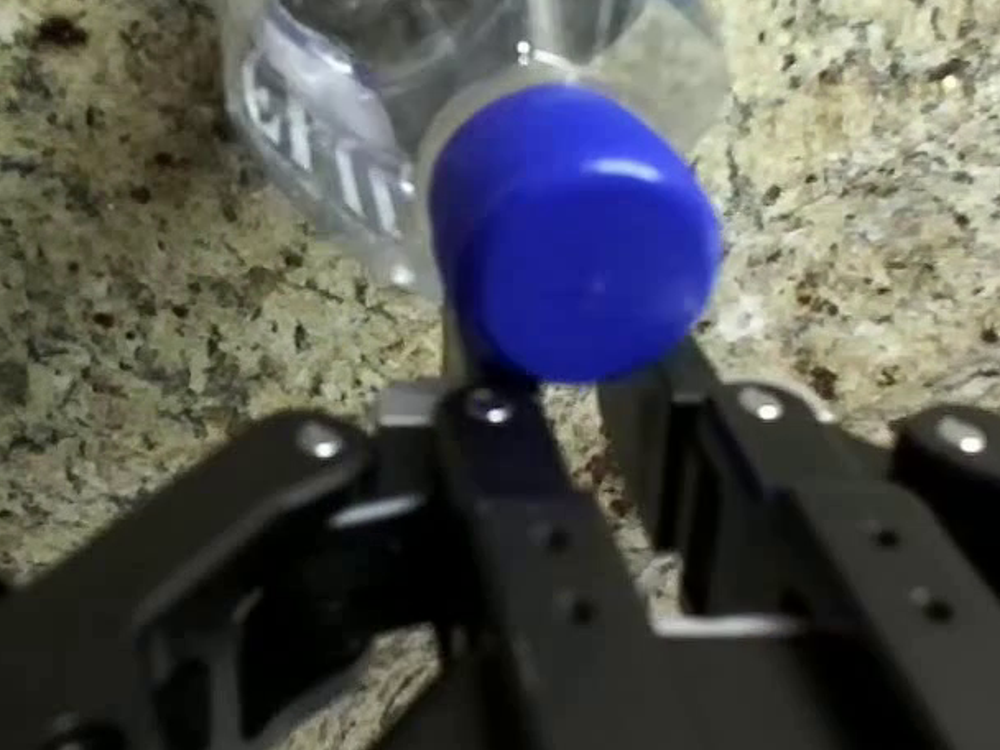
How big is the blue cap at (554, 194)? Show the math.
Physical size ≈ 3.3 cm
Edge pixels: (511, 98), (634, 369)
Size in pixels = √((634 - 511)² + (369 - 98)²) = 298 px
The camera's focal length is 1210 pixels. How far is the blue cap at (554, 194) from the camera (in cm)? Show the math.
Depth = focal length · physical size / size in pixels = 1210 · 3.3 / 298 = 13.4 cm
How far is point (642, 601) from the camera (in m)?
0.091
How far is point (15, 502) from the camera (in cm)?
36.8
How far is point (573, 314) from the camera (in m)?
0.126
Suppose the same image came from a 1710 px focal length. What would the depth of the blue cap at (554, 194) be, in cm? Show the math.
Depth = focal length · physical size / size in pixels = 1710 · 3.3 / 298 = 18.9 cm
